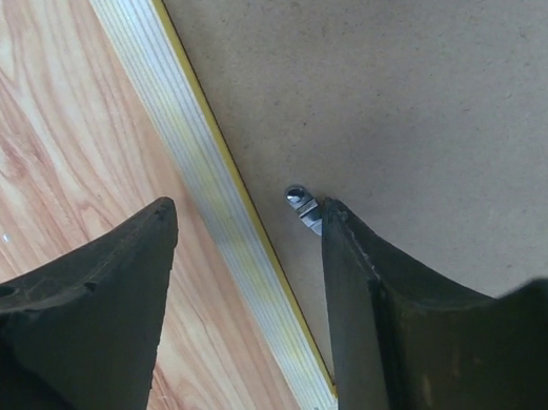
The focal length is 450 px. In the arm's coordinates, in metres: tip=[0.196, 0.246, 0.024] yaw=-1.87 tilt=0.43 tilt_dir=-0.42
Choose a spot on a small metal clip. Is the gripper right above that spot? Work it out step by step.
Small metal clip: at (300, 199)
Where the gripper would land: (242, 209)
Gap right in the picture ~ 0.019 m
Gap up in the picture ~ 0.003 m
Picture right, in the arm's axes = (cos(yaw), sin(yaw)) = (cos(-1.87), sin(-1.87)) = (-0.295, -0.956)
Picture up, in the arm's axes = (-sin(yaw), cos(yaw)) = (0.956, -0.295)
Move = gap right * picture right + gap up * picture up = 0.019 * (-0.295, -0.956) + 0.003 * (0.956, -0.295) = (-0.003, -0.019) m
Goal = tip + move = (0.196, 0.246) + (-0.003, -0.019) = (0.193, 0.227) m
Length of the move = sqrt((-0.003)**2 + (-0.019)**2) = 0.019 m
Lined up (within 0.02 m)? 0.019 < 0.02, so yes
